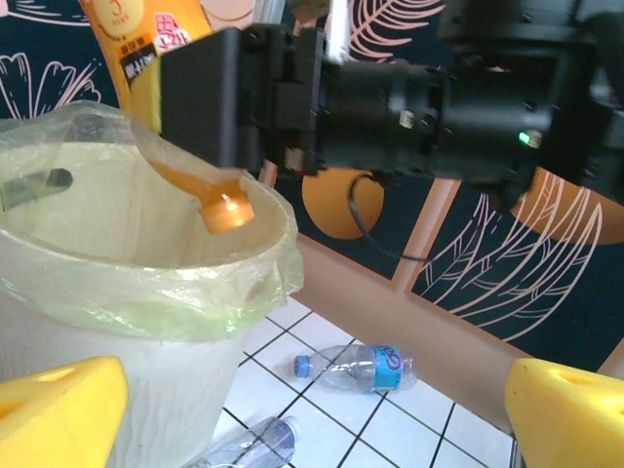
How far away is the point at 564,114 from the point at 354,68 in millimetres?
101

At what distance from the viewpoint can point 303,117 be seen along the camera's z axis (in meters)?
0.165

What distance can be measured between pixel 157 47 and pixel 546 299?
2.136 feet

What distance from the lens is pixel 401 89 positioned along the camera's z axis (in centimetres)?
17.9

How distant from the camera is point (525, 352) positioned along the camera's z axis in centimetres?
64.7

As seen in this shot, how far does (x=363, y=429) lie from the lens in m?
0.551

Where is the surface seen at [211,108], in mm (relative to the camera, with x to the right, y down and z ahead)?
(-43, -55, 166)

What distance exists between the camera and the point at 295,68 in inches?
6.44

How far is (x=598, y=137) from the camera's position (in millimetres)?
159

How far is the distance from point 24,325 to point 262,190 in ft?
0.822

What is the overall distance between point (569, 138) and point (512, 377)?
13.5cm

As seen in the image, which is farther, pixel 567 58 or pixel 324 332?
pixel 324 332

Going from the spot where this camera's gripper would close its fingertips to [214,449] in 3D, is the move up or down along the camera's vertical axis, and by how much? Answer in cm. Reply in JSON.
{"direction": "down", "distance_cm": 22.3}

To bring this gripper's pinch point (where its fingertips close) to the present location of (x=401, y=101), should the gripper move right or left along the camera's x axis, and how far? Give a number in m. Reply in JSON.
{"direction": "right", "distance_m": 0.041}

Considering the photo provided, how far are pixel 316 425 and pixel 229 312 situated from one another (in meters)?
0.337

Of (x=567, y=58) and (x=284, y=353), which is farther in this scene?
(x=284, y=353)

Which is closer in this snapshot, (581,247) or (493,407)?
(581,247)

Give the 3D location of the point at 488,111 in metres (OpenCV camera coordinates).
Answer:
(0.081, -0.056, 0.173)

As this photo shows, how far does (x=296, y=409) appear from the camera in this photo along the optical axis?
0.548m

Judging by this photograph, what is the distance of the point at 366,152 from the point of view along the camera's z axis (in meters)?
0.190

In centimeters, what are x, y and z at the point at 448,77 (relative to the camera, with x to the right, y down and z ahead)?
(6.4, -7.4, 17.8)

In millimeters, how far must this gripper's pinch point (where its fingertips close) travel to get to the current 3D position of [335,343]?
632

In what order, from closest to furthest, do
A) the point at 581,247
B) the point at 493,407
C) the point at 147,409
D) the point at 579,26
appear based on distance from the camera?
the point at 579,26, the point at 147,409, the point at 581,247, the point at 493,407

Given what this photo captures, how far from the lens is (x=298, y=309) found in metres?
0.766

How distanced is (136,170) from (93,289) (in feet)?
0.822

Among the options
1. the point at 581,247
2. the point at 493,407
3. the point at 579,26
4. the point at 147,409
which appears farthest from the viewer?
the point at 493,407

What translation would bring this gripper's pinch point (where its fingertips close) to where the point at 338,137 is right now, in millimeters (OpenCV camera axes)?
(13, -82, 94)
